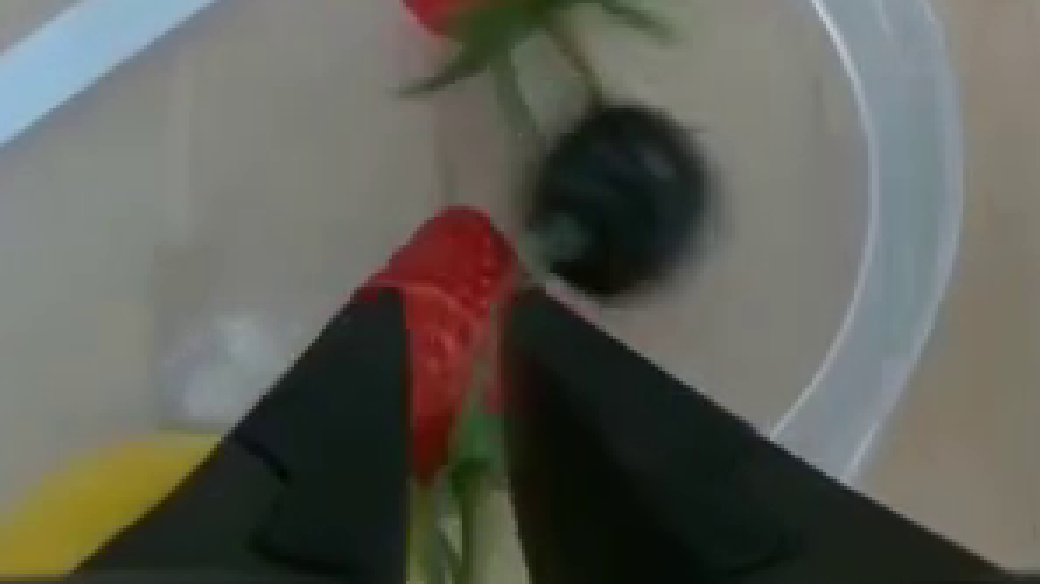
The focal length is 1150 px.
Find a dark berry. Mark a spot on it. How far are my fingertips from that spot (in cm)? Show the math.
Where the fingertips would meet: at (486, 337), depth ≈ 10.9 cm
Dark berry: at (625, 183), depth ≈ 14.3 cm
Ahead = object depth − fingertip depth = 14.3 − 10.9 = 3.4 cm
Right of the fingertips ≈ 2.1 cm
Down from the fingertips ≈ -1.3 cm
Total distance = √(ahead² + right² + down²) = √(3.4² + 2.1² + (-1.3)²) = 4.2 cm
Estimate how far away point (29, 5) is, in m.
0.176
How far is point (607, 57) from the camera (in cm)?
16.8
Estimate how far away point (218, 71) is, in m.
0.171
